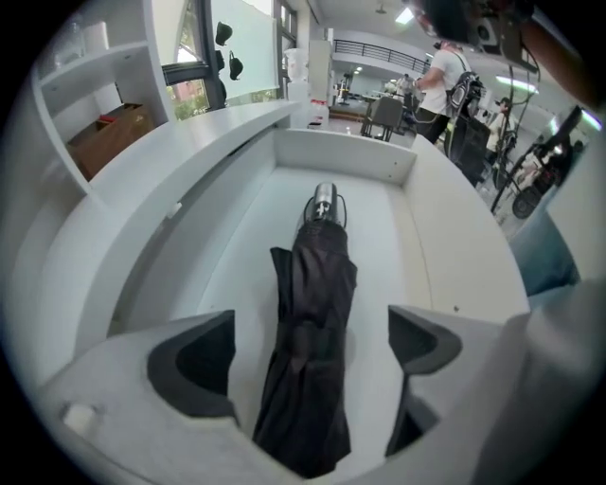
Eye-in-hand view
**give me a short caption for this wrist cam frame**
Gripper over a folded black umbrella in a white drawer

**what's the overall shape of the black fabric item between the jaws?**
long and narrow

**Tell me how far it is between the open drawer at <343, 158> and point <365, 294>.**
24.1 cm.

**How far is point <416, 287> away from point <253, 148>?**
30.1 cm.

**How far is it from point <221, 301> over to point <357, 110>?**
420.5 cm.

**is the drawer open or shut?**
open

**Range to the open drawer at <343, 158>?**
25.0 cm.

